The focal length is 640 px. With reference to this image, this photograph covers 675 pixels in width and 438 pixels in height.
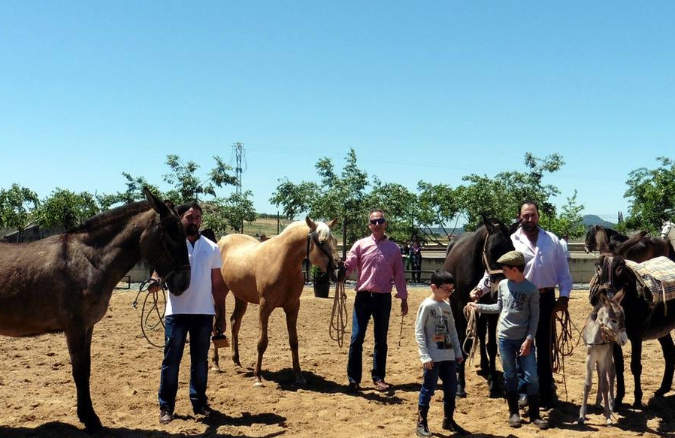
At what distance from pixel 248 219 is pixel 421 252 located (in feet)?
24.6

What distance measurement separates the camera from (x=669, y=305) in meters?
6.77

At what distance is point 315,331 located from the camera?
1182 cm

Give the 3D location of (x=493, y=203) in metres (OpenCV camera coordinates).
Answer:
(6.78, -0.67, 27.92)

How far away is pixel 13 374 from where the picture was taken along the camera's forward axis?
318 inches

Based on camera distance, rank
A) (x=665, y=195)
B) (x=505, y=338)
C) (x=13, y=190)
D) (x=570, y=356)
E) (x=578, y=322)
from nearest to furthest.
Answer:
1. (x=505, y=338)
2. (x=570, y=356)
3. (x=578, y=322)
4. (x=665, y=195)
5. (x=13, y=190)

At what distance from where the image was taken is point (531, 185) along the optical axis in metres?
28.4

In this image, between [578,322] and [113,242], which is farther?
[578,322]

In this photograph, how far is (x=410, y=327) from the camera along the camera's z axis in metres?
12.3

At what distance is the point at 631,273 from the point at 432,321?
213 centimetres

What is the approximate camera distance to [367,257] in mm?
7301

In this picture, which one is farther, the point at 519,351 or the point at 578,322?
the point at 578,322

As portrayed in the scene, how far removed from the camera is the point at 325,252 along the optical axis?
7591 millimetres

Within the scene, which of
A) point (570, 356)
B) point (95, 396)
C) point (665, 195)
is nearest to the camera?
point (95, 396)

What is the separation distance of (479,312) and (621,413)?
1.66m

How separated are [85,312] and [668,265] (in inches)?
236

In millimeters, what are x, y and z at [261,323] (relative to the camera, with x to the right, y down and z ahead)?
(-928, 1274, 7786)

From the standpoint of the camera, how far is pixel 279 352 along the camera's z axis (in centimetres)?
975

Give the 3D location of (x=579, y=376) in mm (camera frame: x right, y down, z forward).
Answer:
(3083, 2011, 8171)

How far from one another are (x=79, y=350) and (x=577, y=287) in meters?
19.5

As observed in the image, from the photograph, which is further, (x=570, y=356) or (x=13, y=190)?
(x=13, y=190)

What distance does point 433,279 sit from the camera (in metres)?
5.81

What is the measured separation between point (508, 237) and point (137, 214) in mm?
3768
